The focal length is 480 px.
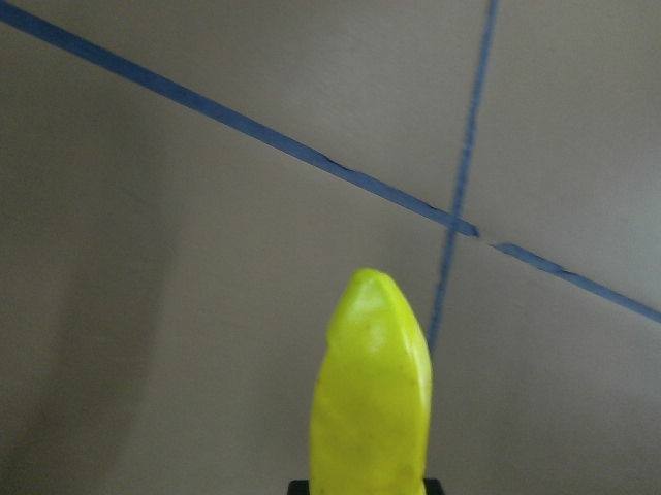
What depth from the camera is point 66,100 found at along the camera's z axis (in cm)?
24.5

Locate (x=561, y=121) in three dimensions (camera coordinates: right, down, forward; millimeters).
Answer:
(203, -114, 424)

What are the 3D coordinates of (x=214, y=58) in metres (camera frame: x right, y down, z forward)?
(-0.068, -0.113, 0.282)

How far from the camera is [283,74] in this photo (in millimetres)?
302

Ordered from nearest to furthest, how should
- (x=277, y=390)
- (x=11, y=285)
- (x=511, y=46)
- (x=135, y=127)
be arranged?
(x=11, y=285)
(x=135, y=127)
(x=277, y=390)
(x=511, y=46)

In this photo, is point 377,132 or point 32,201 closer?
point 32,201

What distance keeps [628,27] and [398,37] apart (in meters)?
0.294

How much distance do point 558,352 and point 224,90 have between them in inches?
13.32

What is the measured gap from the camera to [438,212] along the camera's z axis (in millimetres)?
355

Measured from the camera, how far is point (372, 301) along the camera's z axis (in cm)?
13.8

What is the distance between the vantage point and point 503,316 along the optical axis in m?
0.381

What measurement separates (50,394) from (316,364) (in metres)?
0.146

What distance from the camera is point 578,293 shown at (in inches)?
16.74

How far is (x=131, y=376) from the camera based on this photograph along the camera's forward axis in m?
0.255

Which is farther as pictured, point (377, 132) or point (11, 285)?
point (377, 132)

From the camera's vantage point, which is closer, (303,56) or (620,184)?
(303,56)

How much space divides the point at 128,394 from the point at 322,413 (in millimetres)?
159

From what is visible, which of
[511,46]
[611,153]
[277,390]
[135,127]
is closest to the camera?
[135,127]

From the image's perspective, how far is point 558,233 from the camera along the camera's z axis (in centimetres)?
41.6

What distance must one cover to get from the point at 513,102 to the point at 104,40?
0.307 metres

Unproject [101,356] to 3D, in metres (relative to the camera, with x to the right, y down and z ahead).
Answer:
(-0.119, 0.055, 0.249)

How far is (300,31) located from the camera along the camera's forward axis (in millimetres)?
308

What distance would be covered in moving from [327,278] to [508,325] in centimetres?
16.6
